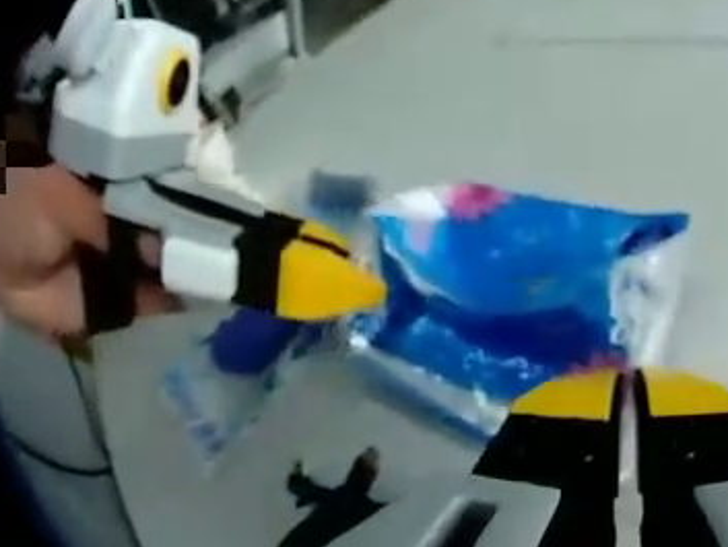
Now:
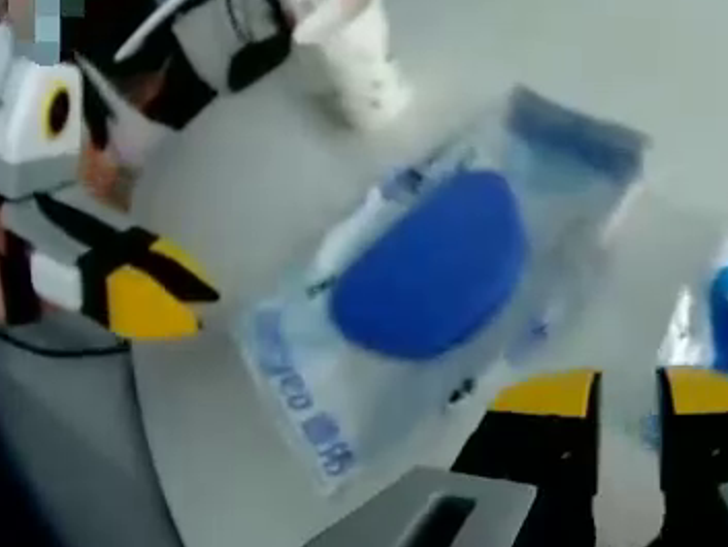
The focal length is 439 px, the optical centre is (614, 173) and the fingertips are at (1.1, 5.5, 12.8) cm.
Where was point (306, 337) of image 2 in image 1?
[196, 374]
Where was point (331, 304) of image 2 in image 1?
[212, 351]
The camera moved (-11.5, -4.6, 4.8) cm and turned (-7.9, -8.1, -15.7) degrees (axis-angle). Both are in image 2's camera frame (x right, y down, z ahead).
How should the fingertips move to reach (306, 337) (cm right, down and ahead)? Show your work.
In image 1: (196, 374)
Lens distortion: significant, but it mostly cancels in the depth
With the camera's turn undone = (196, 374) rotated by (7.9, 8.1, 15.7) degrees = (287, 194)
Disparity in y = 194 − 337 = -143 px
Pixels from centre = 194 − 173 = 21 px
Depth = (focal length × move down − pixels from centre × move ahead) ÷ disparity = (439 × (-4.6) − 21 × 4.8) ÷ (-143) = (-2019.4 − 100.8) ÷ (-143) = -2120.2 ÷ (-143) = 14.8 cm
Right of the camera ≈ -13.6 cm
Down from the camera ≈ 7.2 cm
From the fingertips = (right, down, depth) − fingertips = (-13.6, 7.2, 14.8) − (1.1, 5.5, 12.8) = (-14.7, 1.7, 2.0) cm
Between the fingers? no
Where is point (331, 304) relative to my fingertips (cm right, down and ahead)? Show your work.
In image 1: (212, 351)
Lens distortion: significant, but it mostly cancels in the depth
With the camera's turn undone = (212, 351) rotated by (7.9, 8.1, 15.7) degrees = (302, 179)
Disparity in y = 179 − 304 = -125 px
Pixels from centre = 179 − 173 = 6 px
Depth = (focal length × move down − pixels from centre × move ahead) ÷ disparity = (439 × (-4.6) − 6 × 4.8) ÷ (-125) = (-2019.4 − 28.8) ÷ (-125) = -2048.2 ÷ (-125) = 16.4 cm
Right of the camera ≈ -13.0 cm
Down from the camera ≈ 6.0 cm
From the fingertips = (right, down, depth) − fingertips = (-13.0, 6.0, 16.4) − (1.1, 5.5, 12.8) = (-14.1, 0.5, 3.6) cm
Between the fingers? no
